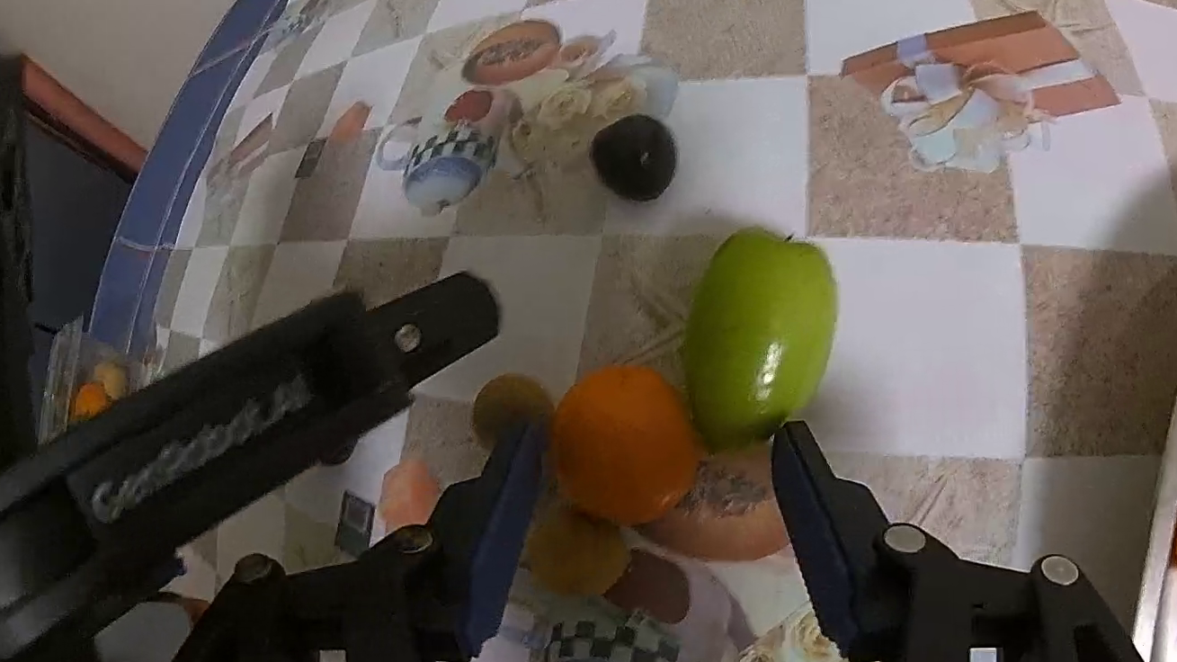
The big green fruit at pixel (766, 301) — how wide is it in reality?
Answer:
approximately 3.3cm
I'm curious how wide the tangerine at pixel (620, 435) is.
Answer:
approximately 3.5cm
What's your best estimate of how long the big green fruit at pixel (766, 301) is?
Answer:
approximately 5.0cm
